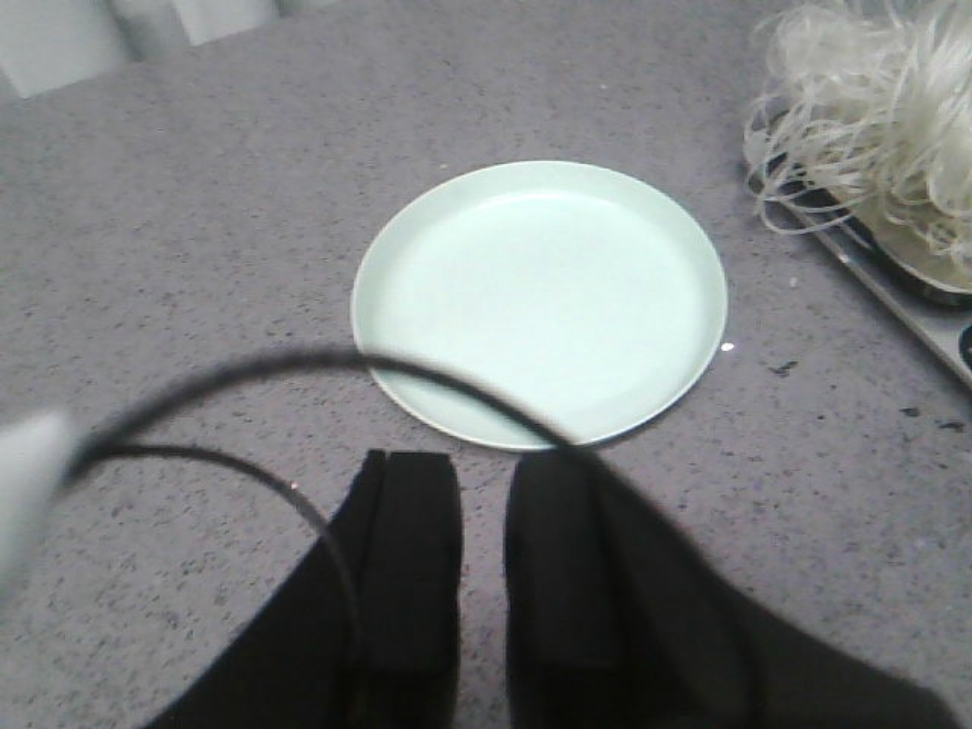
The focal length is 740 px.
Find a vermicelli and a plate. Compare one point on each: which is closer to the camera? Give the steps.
Vermicelli: pixel (881, 107), depth ≈ 33.5 cm
Plate: pixel (539, 304), depth ≈ 39.0 cm
Depths: 33.5 < 39.0
Answer: vermicelli
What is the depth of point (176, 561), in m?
0.328
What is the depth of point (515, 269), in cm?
40.7
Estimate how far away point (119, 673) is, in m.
0.300
